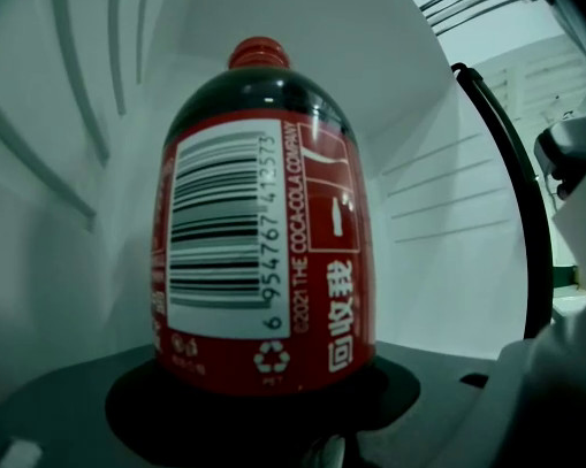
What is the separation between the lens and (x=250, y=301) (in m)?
0.060

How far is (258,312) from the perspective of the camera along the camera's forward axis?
6.0 centimetres

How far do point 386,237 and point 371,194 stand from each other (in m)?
0.078

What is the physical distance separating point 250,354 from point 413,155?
1.135 ft

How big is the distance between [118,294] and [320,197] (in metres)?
0.144

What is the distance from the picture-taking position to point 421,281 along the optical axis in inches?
9.21

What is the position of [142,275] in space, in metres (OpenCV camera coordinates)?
(-0.107, 0.028, 0.095)

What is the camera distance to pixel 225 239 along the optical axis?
0.216ft

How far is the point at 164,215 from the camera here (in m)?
0.077

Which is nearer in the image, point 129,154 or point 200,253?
point 200,253

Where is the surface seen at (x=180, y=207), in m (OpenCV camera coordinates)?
(-0.053, -0.014, 0.073)

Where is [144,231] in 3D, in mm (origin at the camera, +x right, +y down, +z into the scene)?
(-107, -4, 101)

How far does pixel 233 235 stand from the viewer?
0.066 meters

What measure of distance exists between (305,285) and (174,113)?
0.190 meters

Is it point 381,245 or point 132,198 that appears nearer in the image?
point 132,198

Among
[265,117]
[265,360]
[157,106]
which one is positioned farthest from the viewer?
[157,106]

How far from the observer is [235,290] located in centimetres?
6.1

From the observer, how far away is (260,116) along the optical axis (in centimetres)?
7.9

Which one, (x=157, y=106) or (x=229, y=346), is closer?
(x=229, y=346)

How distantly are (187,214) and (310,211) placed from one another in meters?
0.056

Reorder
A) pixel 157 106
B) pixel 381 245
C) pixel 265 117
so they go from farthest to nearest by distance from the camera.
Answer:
pixel 381 245 > pixel 157 106 > pixel 265 117

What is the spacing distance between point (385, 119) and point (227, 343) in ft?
1.301

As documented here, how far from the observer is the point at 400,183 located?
276 mm
